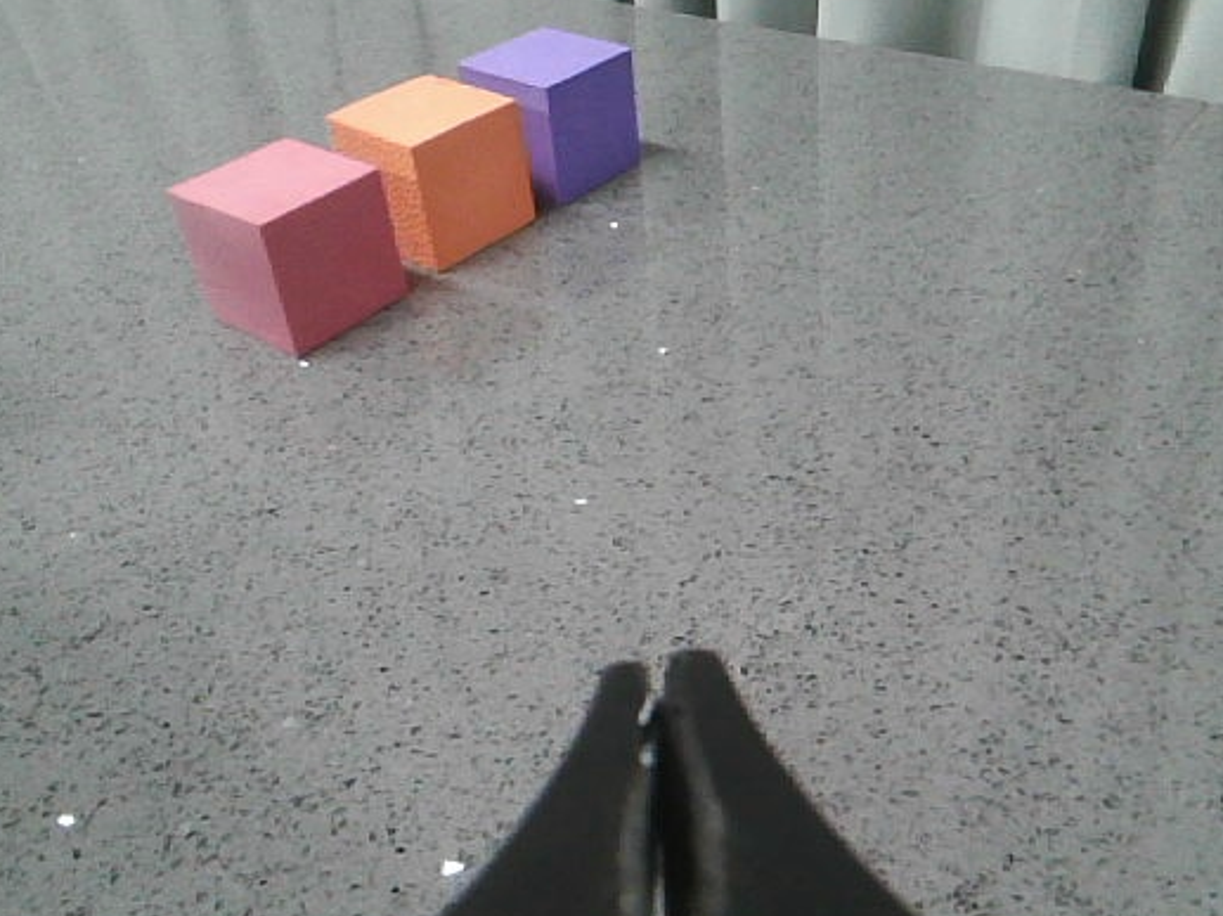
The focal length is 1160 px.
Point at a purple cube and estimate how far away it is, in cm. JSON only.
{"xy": [566, 81], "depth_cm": 53.5}
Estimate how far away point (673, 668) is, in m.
0.11
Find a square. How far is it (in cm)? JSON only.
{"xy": [282, 223], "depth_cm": 44.0}
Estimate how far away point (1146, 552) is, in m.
0.35
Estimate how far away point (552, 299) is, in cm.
49.4
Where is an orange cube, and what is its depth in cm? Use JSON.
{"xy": [441, 136], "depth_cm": 49.1}
